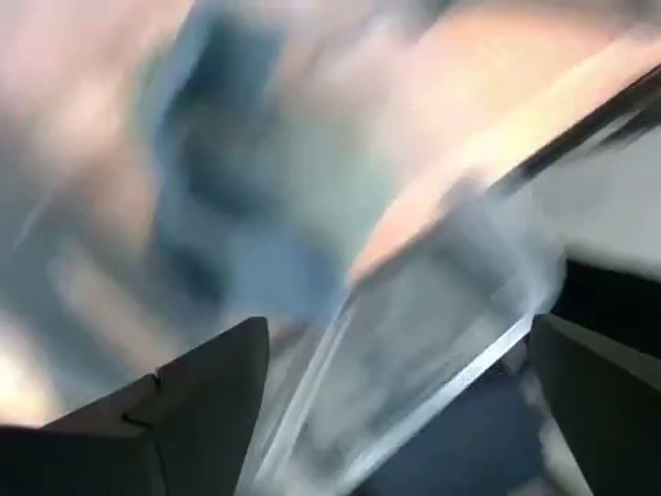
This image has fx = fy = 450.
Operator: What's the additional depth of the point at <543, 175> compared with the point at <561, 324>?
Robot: 28.8 cm
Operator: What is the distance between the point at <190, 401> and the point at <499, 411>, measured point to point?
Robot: 103.5 cm
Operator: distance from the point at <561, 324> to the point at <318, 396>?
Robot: 22.7 cm
